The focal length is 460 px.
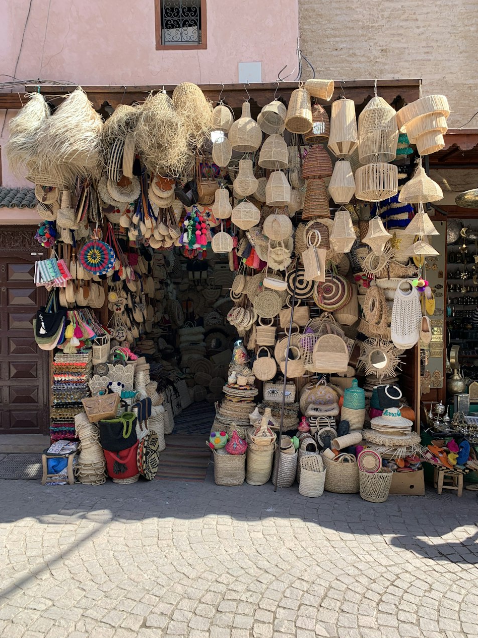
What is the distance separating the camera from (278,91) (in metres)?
4.85

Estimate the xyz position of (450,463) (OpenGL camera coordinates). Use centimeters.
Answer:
(222, -152, -483)

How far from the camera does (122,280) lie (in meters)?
6.41

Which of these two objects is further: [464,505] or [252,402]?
[252,402]

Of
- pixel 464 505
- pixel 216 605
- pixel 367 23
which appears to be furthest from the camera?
pixel 367 23

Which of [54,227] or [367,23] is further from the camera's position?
[367,23]

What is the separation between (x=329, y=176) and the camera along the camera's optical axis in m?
5.15

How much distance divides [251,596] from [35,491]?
281 cm

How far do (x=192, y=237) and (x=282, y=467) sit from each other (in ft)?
9.07

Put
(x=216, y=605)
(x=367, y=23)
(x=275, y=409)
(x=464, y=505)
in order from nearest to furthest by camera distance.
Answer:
(x=216, y=605)
(x=464, y=505)
(x=275, y=409)
(x=367, y=23)

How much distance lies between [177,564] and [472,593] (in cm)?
212

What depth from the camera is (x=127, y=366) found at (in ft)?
18.5

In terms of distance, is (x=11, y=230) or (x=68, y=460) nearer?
(x=68, y=460)

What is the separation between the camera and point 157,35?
6.30m

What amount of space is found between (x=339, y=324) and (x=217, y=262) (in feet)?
14.1

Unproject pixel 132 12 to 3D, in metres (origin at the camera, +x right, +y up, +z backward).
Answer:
(-1.45, 4.17, -6.28)

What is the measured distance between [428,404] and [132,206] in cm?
466

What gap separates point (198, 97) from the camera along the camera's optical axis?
179 inches

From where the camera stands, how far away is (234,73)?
20.6ft

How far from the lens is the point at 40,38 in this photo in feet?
20.6

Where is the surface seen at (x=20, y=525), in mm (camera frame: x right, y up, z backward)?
(-1936, -1834, -4104)

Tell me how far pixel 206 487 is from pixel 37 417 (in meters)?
2.80

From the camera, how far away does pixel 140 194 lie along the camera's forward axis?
527 centimetres
